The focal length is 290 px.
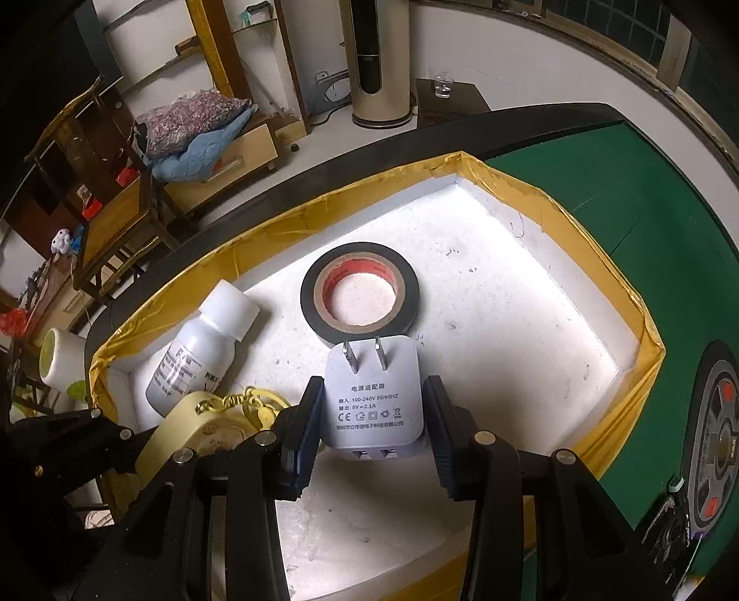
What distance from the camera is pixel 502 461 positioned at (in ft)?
0.214

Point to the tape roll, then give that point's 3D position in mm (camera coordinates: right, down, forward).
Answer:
[360, 295], at (-6, -10, 155)

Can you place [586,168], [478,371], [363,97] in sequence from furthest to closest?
1. [363,97]
2. [586,168]
3. [478,371]

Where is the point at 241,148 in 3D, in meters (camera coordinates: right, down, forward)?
(-0.603, -0.765, 1.056)

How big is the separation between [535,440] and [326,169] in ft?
0.755

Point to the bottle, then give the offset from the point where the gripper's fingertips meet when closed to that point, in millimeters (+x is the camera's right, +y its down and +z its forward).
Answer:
(203, 351), offset (-84, -18, -8)

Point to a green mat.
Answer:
(623,185)

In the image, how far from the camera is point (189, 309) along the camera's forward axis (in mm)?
144

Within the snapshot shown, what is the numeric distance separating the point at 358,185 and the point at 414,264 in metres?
0.056

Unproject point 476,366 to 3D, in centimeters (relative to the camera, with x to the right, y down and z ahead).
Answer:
(5.3, 2.7, 13.6)

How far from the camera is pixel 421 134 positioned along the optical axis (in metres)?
0.217

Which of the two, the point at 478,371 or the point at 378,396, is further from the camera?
the point at 478,371

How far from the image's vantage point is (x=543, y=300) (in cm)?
14.6

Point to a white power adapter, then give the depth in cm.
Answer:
[373,407], 10.3 cm

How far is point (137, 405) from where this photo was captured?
13.3 centimetres

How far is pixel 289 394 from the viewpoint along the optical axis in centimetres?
13.6

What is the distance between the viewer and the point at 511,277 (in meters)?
0.154

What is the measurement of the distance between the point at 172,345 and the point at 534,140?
0.348 meters

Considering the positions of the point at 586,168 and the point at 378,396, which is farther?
the point at 586,168

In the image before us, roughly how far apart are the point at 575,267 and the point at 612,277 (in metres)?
0.025

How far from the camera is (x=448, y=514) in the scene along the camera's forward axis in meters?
0.107
